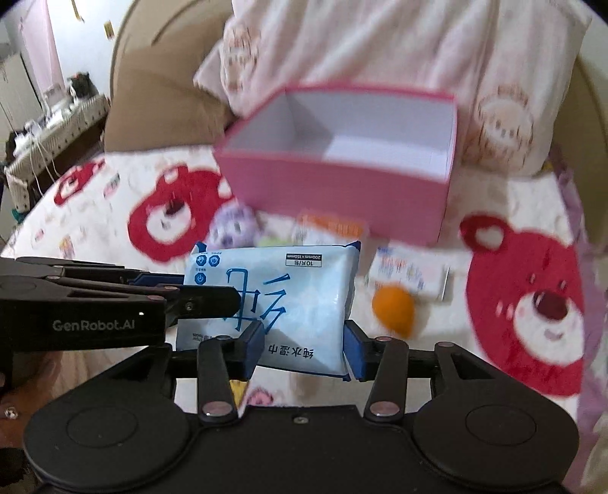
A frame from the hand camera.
Prompt: How wide should I open the fingers to get around the orange ball?
Response: 0.041 m or so.

Prompt: Guess how far the orange ball is from the lens.
Response: Roughly 0.248 m.

Prompt: Give me the depth of the light blue wet wipes pack.
Response: Looks like 0.147 m.

Prompt: What's the distance from my viewpoint to the bear-print blanket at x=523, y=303?
Response: 0.230 m from the camera.

